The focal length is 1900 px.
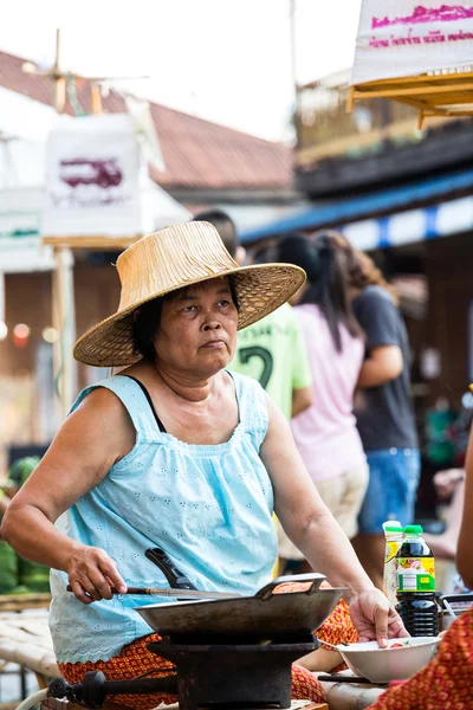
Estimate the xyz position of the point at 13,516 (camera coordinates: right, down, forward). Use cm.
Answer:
(-56, 40, 473)

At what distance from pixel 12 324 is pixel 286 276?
28625 mm

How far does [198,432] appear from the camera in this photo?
16.9 ft

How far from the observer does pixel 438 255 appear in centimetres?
2583

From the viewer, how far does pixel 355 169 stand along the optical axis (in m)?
26.7

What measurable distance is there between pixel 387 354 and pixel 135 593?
18.1 feet

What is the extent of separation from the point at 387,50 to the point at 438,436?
16384 millimetres

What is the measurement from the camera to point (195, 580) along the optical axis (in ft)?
15.9

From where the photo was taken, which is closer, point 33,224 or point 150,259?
point 150,259

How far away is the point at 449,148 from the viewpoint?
23.5m

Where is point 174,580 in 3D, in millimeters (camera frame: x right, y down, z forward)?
(-153, 555, 4671)

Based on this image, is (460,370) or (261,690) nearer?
(261,690)

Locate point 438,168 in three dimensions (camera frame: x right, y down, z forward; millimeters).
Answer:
(2594, -2396, 24392)

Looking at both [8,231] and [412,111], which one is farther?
[412,111]

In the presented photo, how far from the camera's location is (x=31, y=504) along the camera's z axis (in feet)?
15.5

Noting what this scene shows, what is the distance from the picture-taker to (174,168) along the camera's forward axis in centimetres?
3907

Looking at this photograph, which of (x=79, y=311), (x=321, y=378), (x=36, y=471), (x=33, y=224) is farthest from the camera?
(x=79, y=311)

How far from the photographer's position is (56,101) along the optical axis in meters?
11.6

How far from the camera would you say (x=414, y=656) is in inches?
171

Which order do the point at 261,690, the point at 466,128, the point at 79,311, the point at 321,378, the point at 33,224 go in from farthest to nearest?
1. the point at 79,311
2. the point at 466,128
3. the point at 33,224
4. the point at 321,378
5. the point at 261,690

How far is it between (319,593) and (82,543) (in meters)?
0.84

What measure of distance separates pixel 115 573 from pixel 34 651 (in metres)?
2.60

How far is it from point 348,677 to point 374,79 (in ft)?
5.95
